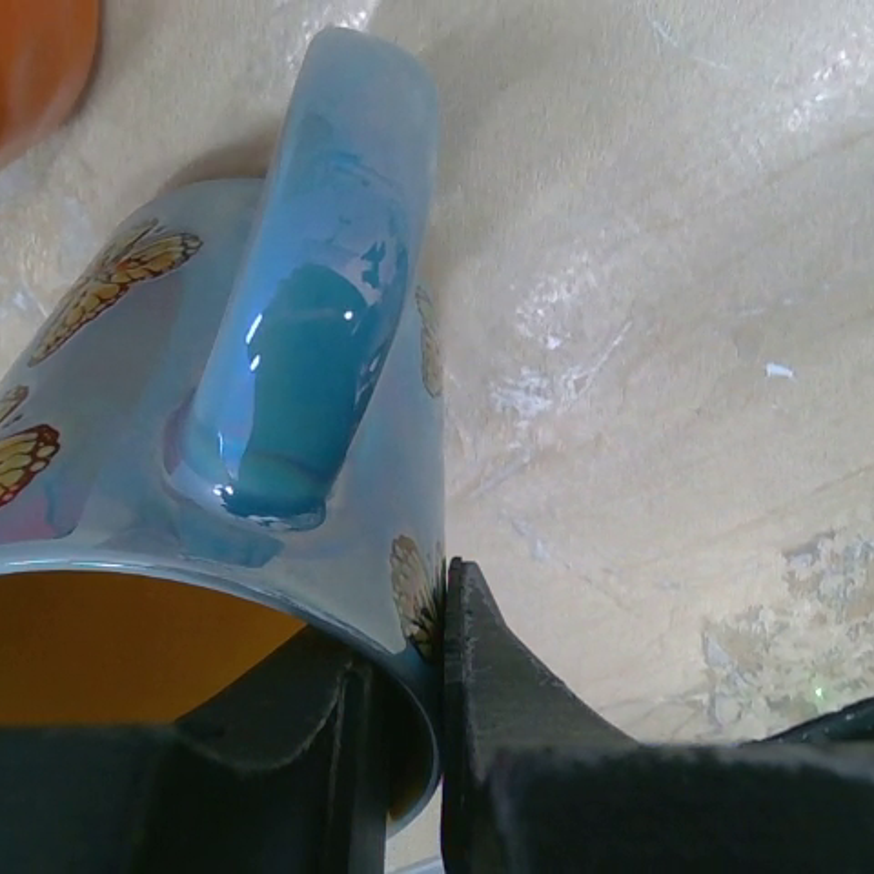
<question>If a robot told to pick up whichever of the handle or the blue mug is on the left grabbed the wrong one, which did it grab?</question>
<answer>the handle</answer>
<question>If a tool sweeps the handle leftward in the camera image, does the handle get closer to the blue mug?</question>
<answer>yes</answer>
<question>In OpenGL-style texture coordinates with v = 0 at the bottom of the image, which has the smaller v, the blue mug or the handle?</question>
<answer>the blue mug</answer>
